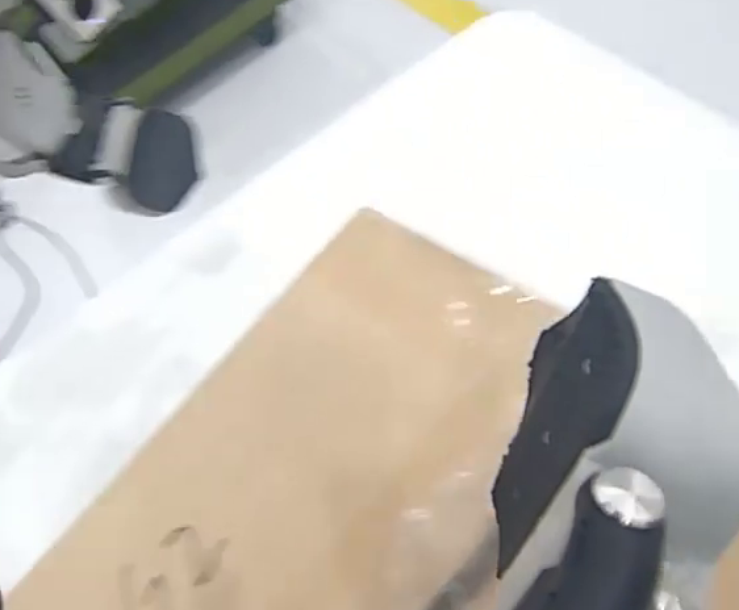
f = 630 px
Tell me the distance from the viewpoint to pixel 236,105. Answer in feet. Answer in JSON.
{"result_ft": 5.2}

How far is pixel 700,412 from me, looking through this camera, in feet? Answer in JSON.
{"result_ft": 0.3}

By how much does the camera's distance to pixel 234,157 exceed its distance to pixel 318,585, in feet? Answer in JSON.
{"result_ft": 4.2}

